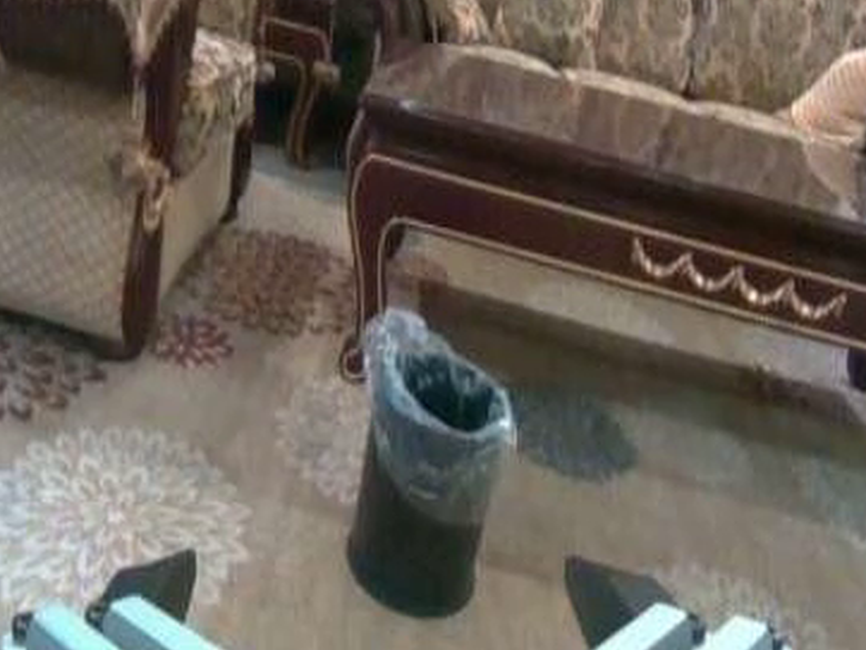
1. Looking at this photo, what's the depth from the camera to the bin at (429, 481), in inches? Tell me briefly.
The bin at (429, 481) sits 48.4 in from the camera.
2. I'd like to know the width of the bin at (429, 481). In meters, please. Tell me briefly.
The bin at (429, 481) has a width of 0.224 m.
